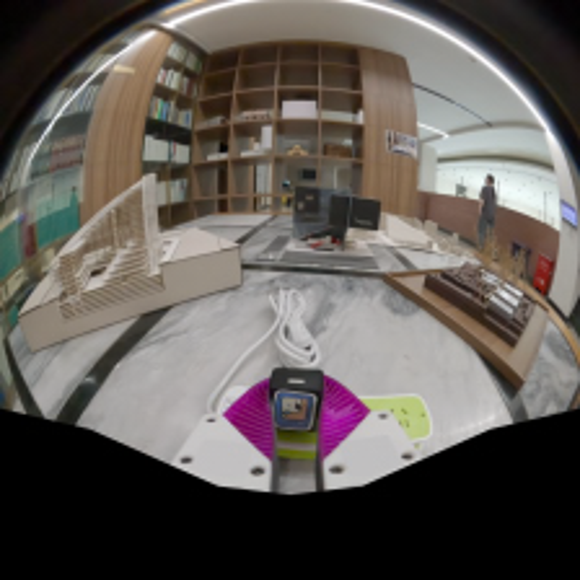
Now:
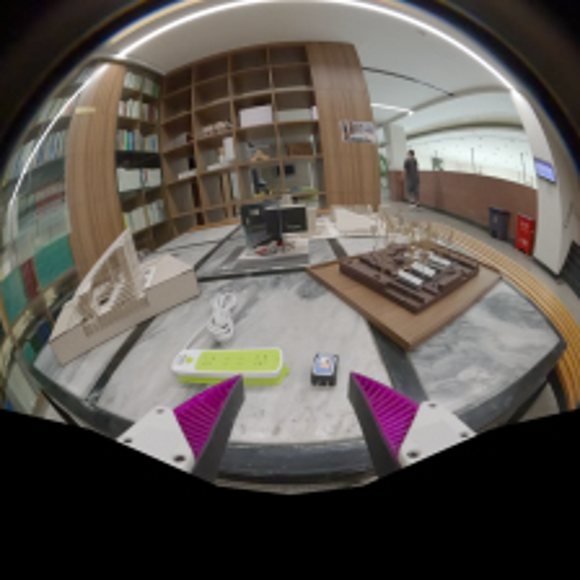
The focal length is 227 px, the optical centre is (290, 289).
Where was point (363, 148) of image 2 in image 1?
[404, 162]
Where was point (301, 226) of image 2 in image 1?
[372, 223]
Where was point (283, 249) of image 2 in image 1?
[342, 247]
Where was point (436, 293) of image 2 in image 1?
[523, 326]
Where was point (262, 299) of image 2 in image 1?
[340, 306]
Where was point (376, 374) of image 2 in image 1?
[504, 419]
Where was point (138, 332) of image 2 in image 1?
[142, 328]
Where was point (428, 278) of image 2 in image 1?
[514, 308]
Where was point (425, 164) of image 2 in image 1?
[451, 189]
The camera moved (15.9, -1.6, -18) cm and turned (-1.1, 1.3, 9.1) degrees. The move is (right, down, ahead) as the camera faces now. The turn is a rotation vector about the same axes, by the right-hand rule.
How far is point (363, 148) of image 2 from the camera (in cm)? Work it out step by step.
In image 1: (404, 162)
Lens distortion: too large to triangulate
Depth ≈ 242.9 cm
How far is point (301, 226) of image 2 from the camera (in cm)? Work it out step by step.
In image 1: (372, 223)
Lens distortion: too large to triangulate
Depth ≈ 82.5 cm
